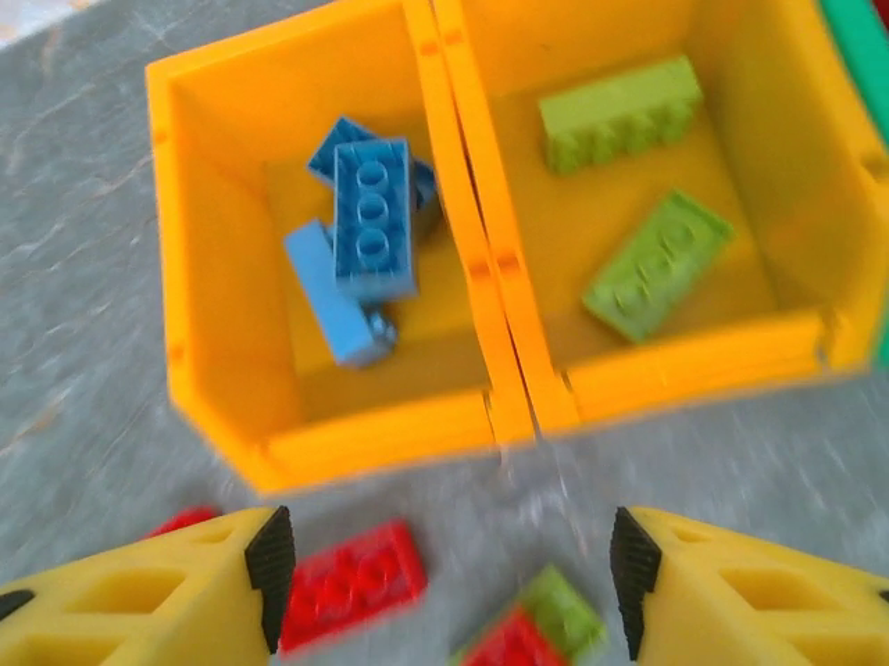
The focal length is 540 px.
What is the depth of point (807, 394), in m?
0.223
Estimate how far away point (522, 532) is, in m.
0.234
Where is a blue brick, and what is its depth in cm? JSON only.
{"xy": [359, 336], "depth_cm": 23.0}
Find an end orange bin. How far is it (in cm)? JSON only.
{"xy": [245, 104], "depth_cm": 23.5}
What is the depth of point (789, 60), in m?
0.178
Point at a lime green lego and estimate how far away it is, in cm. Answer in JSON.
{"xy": [681, 239], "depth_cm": 23.1}
